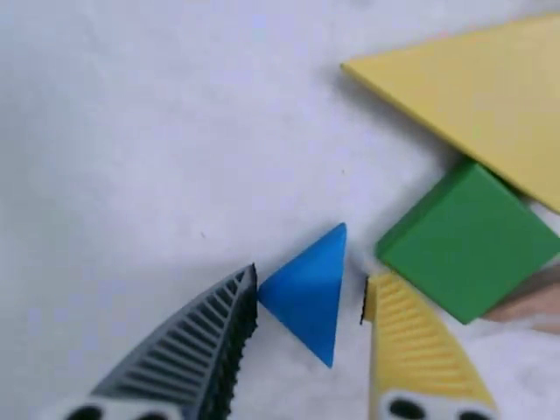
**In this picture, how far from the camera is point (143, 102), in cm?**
10.6 cm

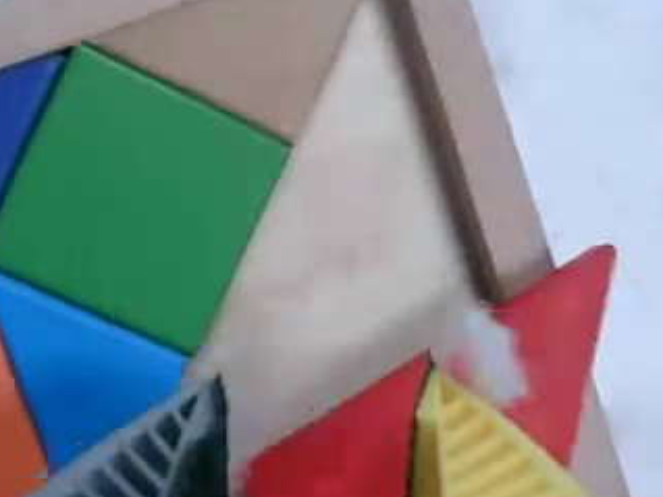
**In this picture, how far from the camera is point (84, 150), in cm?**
14.4 cm

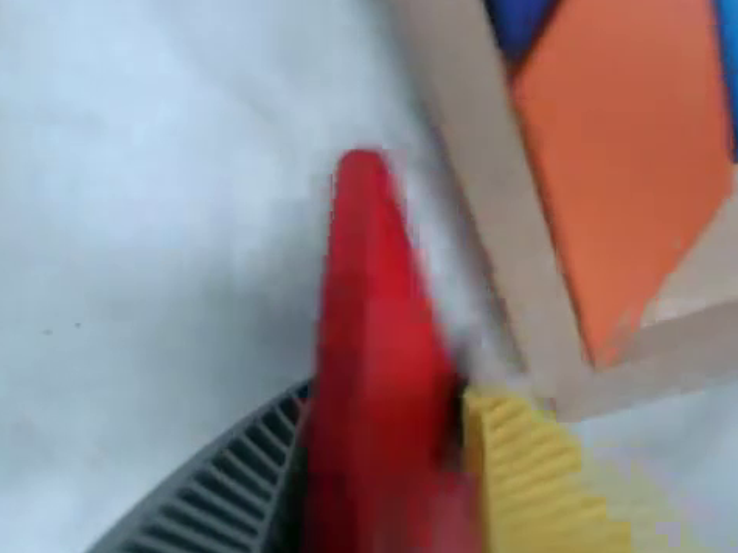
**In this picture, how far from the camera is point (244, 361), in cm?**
12.4 cm

